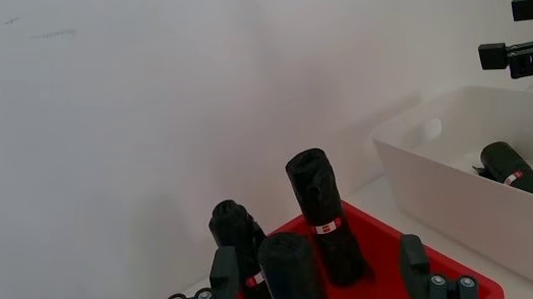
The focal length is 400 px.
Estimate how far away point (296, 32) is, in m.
0.55
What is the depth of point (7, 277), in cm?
43.0
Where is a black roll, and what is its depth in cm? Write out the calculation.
Position in the image: (290, 265)
Opposite edges: (272, 295), (322, 279)
Size in the image = sqrt((322 - 272)**2 + (295 - 279)**2) = 52 px
Real size ~ 3.7 cm
Distance = focal length * real size / size in the image = 400 * 3.7 / 52 = 28.5 cm
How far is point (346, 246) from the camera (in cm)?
43.0
